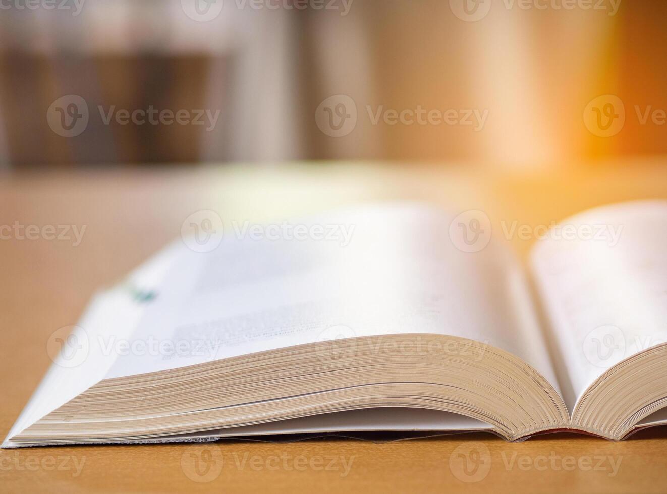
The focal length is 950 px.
Question: Estimate depth: the book page at pixel (336, 291). Give it in mm.
Answer: 380 millimeters

Question: Estimate depth: the point at (463, 410). Give it in mm.
Answer: 335 millimeters

Question: How far does the camera sit from the point at (413, 357) (mm)?
Answer: 333 millimeters

Question: If you measured straight from the point at (78, 413) to the book page at pixel (336, 291) with a ruler, what would you get (mm)?
Answer: 109 millimeters

Question: Estimate how far the point at (413, 357) lies from the point at (463, 410) in the physical scene. Give it in mm.
Answer: 26 millimeters

